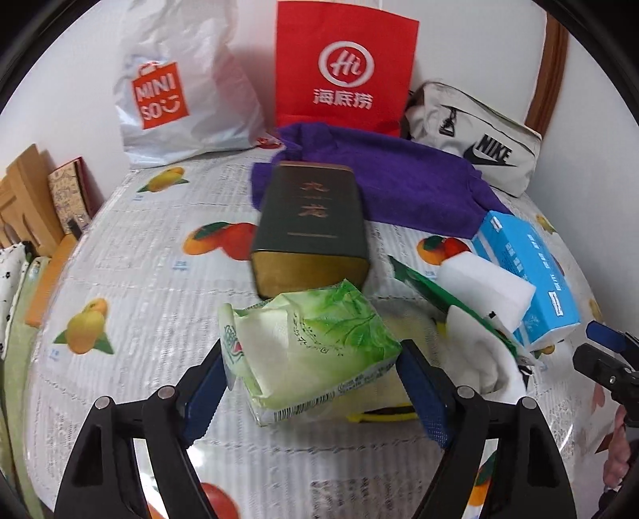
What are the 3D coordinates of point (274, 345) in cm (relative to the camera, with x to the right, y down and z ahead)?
(-1.7, 2.8, 9.7)

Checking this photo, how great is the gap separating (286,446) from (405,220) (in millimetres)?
250

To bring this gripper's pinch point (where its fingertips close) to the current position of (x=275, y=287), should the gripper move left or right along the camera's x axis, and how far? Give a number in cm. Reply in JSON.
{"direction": "left", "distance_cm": 2.9}

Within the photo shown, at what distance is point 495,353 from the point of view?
0.12 metres

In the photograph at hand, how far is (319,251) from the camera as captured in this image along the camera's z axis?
150mm

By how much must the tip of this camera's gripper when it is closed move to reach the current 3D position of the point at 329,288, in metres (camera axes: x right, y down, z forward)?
(0.008, -0.029, 0.000)

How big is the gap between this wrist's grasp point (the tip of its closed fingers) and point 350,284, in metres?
0.04

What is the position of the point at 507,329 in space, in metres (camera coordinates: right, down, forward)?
(0.130, 0.036, 0.125)

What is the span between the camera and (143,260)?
210mm

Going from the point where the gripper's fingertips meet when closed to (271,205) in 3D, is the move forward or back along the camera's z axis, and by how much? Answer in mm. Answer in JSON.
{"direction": "forward", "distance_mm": 44}

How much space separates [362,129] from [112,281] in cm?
43.4

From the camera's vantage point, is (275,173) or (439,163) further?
(439,163)

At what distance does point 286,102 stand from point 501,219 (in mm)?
370

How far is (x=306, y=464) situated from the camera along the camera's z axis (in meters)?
0.12

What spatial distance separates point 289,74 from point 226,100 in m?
0.12

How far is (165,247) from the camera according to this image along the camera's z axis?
8.77 inches

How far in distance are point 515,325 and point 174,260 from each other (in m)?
0.30

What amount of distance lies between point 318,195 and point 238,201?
0.438ft

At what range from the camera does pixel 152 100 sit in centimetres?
21.6

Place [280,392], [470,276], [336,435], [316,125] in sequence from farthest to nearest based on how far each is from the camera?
[316,125]
[470,276]
[336,435]
[280,392]

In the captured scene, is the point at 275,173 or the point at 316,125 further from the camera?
the point at 316,125

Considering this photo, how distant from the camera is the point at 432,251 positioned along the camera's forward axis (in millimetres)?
250

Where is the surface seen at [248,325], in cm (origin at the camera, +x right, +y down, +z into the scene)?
(-2.9, 2.1, 10.2)

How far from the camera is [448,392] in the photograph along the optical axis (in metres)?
0.07

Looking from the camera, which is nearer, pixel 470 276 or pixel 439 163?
pixel 470 276

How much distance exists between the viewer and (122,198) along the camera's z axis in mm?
271

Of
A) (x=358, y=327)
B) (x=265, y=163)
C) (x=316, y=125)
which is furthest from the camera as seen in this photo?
(x=316, y=125)
